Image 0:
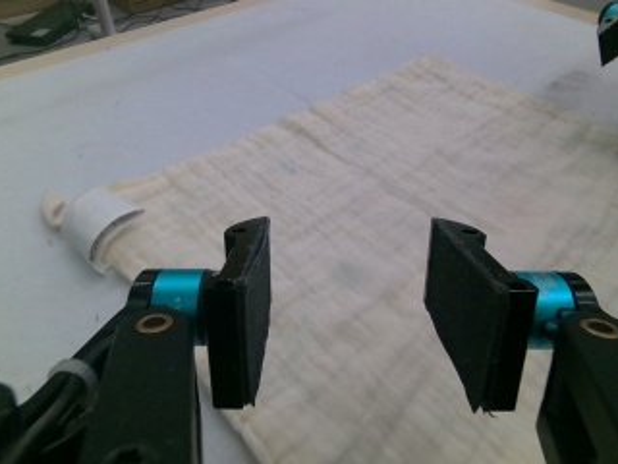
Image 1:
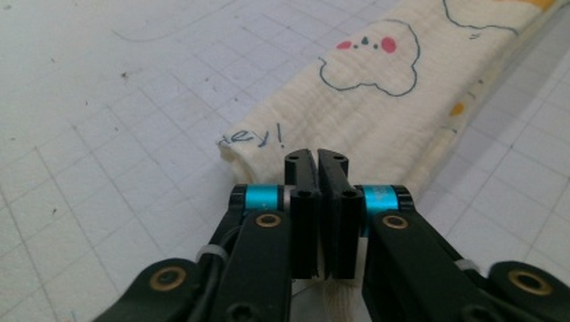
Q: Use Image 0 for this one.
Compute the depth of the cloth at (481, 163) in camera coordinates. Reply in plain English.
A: From the lens, the cloth at (481, 163) is about 10.2 inches away.
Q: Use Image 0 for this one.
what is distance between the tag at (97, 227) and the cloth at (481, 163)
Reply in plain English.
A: From the tag at (97, 227) to the cloth at (481, 163) it is 8.6 inches.
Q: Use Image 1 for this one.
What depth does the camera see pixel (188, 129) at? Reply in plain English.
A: Judging by eye, pixel (188, 129) is 5.8 inches from the camera.
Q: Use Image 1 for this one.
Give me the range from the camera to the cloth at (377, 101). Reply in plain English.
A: The distance between the lens and the cloth at (377, 101) is 5.6 inches.
